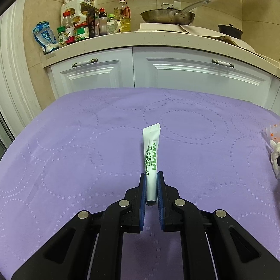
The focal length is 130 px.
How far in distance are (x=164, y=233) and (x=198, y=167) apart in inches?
3.57

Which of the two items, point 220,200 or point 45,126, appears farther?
point 45,126

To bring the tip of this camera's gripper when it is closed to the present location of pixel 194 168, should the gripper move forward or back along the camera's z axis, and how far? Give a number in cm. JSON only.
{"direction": "forward", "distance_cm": 2.4}

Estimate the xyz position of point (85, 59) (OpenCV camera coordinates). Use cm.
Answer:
(-23.5, -33.4, 44.0)

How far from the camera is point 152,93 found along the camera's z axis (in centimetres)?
31.6

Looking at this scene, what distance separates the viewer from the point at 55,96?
0.547 metres

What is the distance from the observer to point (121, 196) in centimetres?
13.4

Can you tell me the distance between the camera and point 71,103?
1.028ft

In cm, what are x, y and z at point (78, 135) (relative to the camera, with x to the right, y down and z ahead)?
(-10.8, -0.9, 21.4)

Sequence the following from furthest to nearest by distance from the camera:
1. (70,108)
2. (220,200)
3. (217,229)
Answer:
(70,108) → (220,200) → (217,229)

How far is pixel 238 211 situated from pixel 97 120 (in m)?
0.265

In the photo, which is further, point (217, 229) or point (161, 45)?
point (161, 45)

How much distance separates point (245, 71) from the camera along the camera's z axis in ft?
1.416

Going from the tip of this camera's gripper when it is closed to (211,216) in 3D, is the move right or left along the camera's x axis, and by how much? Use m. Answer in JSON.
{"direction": "right", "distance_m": 0.031}

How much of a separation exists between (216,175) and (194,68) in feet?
1.657

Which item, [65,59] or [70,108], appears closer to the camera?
[70,108]

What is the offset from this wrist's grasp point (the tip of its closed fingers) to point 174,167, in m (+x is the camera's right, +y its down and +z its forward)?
(0.031, -0.006, 0.029)

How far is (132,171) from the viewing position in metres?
0.157

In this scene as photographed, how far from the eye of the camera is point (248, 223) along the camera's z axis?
0.087 meters

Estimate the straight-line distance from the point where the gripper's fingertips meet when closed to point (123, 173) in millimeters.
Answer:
42

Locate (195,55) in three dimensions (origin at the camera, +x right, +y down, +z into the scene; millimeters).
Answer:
(217, -352, 430)

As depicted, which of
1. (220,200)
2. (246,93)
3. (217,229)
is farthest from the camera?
(246,93)

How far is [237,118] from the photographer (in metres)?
0.231

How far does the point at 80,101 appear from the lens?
0.316m

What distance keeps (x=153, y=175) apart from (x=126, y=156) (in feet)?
0.206

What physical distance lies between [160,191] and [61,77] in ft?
2.108

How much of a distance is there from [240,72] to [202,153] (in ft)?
1.969
